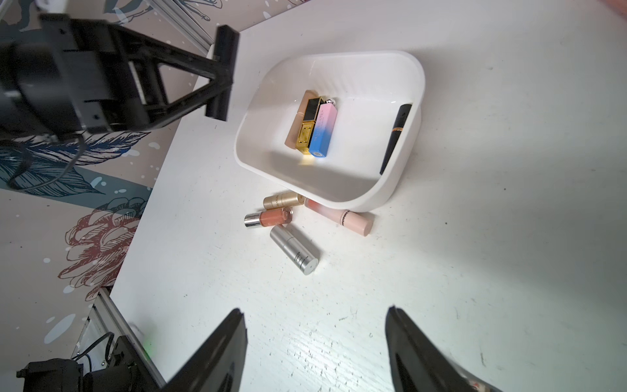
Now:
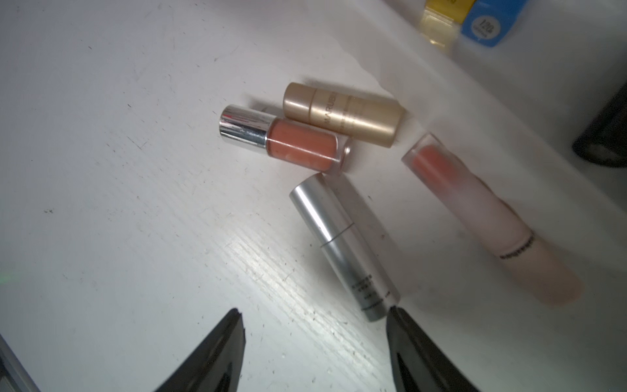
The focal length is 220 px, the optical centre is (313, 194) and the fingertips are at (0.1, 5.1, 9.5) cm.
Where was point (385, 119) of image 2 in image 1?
[293, 196]
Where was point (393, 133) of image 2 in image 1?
[297, 199]
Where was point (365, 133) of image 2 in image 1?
[290, 203]
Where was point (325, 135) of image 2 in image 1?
[278, 210]
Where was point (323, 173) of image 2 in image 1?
[282, 224]
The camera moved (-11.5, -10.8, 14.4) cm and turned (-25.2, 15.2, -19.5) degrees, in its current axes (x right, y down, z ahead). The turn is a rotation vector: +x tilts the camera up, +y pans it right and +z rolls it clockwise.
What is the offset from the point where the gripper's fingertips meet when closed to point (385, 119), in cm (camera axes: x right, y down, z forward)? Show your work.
Match in image 1: (293, 196)
Lens distortion: small
With the camera's turn undone = (293, 196) rotated by (25.2, -15.2, 19.5) degrees = (245, 71)
Disparity in x = 245 - 385 = -140 px
Pixels from centre = 245 - 313 = -68 px
Depth = (focal length * move right - pixels from centre * move ahead) / disparity = (220 * (-11.5) - (-68) * 14.4) / (-140) = (-2530 - (-979.2)) / (-140) = -1550.8 / (-140) = 11.1 cm
Right of the camera: about 3.6 cm
Down from the camera: about -3.5 cm
From the fingertips = (right, down, depth) - fingertips = (3.6, -3.5, 11.1) - (0.1, 5.1, 9.5) = (3.5, -8.6, 1.6) cm
Between the fingers? no
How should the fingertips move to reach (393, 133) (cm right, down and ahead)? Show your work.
Match in image 1: (297, 199)
Lens distortion: small
With the camera's turn undone = (297, 199) rotated by (25.2, -15.2, 19.5) degrees = (249, 77)
Disparity in x = 249 - 393 = -144 px
Pixels from centre = 249 - 313 = -64 px
Depth = (focal length * move right - pixels from centre * move ahead) / disparity = (220 * (-11.5) - (-64) * 14.4) / (-144) = (-2530 - (-921.6)) / (-144) = -1608.4 / (-144) = 11.2 cm
Right of the camera: about 4.1 cm
Down from the camera: about -2.9 cm
From the fingertips = (right, down, depth) - fingertips = (4.1, -2.9, 11.2) - (0.1, 5.1, 9.5) = (4.0, -8.0, 1.7) cm
Between the fingers? no
